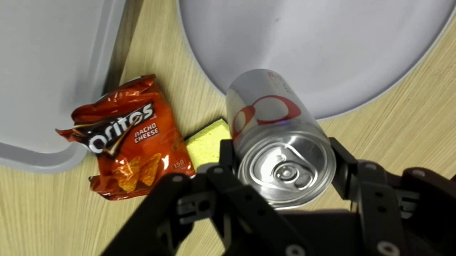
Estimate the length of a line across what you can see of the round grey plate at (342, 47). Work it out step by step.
True span ≈ 23.8 cm
Edges: (196, 59), (420, 59)
Span in the image = 420 - 196 = 224 px
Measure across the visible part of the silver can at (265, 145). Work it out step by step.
True span ≈ 5.3 cm
Edges: (239, 166), (309, 112)
Span in the image = sqrt((309 - 239)^2 + (166 - 112)^2) = 88 px
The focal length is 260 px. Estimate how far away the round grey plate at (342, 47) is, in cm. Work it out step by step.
Depth = focal length * true span / span in the image = 260 * 23.8 / 224 = 27.6 cm
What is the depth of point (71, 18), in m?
0.237
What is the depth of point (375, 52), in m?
0.280
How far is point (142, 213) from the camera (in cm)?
9.2
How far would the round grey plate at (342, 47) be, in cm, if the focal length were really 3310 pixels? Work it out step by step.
Depth = focal length * true span / span in the image = 3310 * 23.8 / 224 = 351.7 cm
